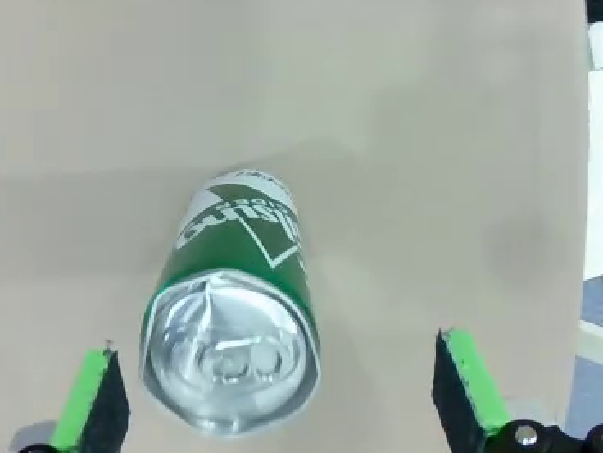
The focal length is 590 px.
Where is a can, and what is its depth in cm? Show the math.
Location: (231, 347)
Endpoints: (145, 318), (308, 291)
Size in the image = sqrt((308 - 145)^2 + (318 - 291)^2) = 165 px
True size ≈ 4.7 cm
Depth = focal length * true size / size in the image = 590 * 4.7 / 165 = 16.8 cm
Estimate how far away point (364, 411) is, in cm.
30.8
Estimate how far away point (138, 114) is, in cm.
27.8
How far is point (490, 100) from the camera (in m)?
0.282
